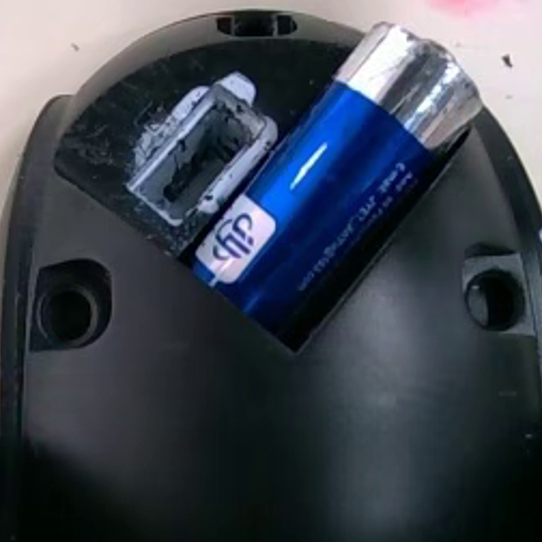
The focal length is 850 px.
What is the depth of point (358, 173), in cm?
8.1
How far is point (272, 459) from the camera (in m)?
0.08
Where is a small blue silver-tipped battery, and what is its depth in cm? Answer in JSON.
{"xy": [401, 100], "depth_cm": 8.1}
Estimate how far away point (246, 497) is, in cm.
8.2
